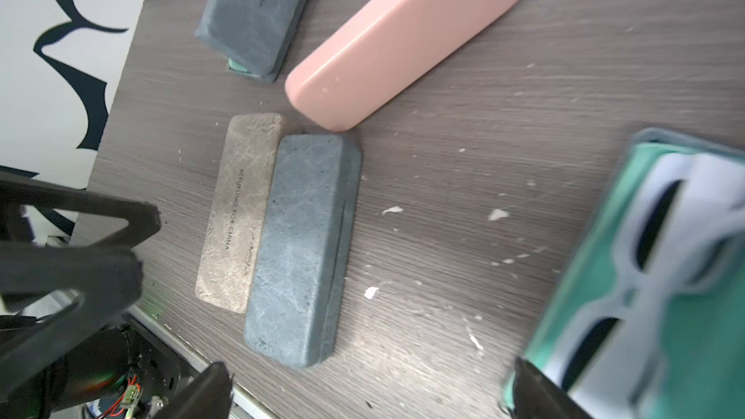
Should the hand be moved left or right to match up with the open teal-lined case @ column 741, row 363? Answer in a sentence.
The answer is right.
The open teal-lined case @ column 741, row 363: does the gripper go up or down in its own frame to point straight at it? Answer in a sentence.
You'd move down.
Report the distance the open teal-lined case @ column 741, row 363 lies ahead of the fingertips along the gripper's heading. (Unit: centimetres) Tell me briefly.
Approx. 2.1cm.
